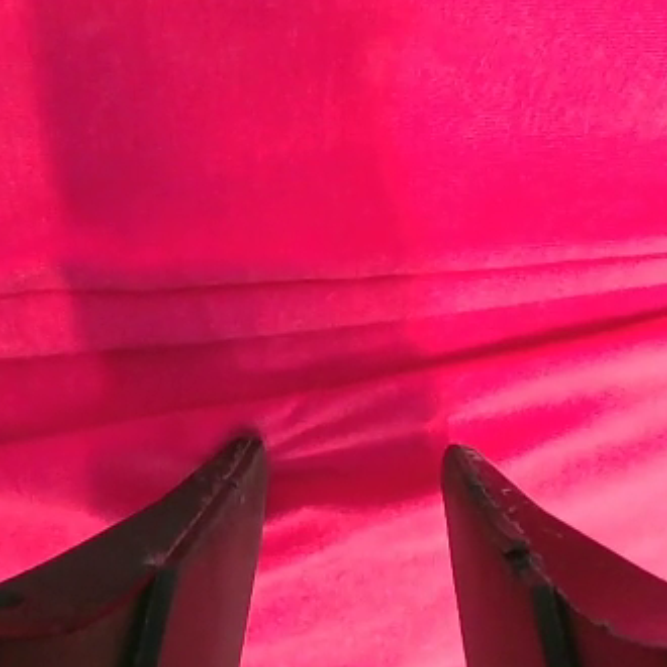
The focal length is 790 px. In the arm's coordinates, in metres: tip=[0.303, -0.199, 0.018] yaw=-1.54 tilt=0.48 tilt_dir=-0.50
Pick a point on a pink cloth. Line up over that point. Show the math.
Pink cloth: pixel (595, 178)
Spot straight below the gripper: (340, 451)
Offset right in the image ≈ 0.045 m
Offset up in the image ≈ 0.052 m
Image right, in the arm's axes = (cos(yaw), sin(yaw)) = (cos(-1.54), sin(-1.54)) = (0.031, -1.000)
Image up, in the arm's axes = (-sin(yaw), cos(yaw)) = (1.000, 0.031)
Move = offset right × image right + offset up × image up = 0.045 × (0.031, -1.000) + 0.052 × (1.000, 0.031) = (0.053, -0.043) m
Target = tip + move = (0.303, -0.199) + (0.053, -0.043) = (0.356, -0.242) m
Length of the move = √(0.053² + (-0.043)²) = 0.068 m
Already lined up (within 0.02 m)? 0.068 ≥ 0.02, so no
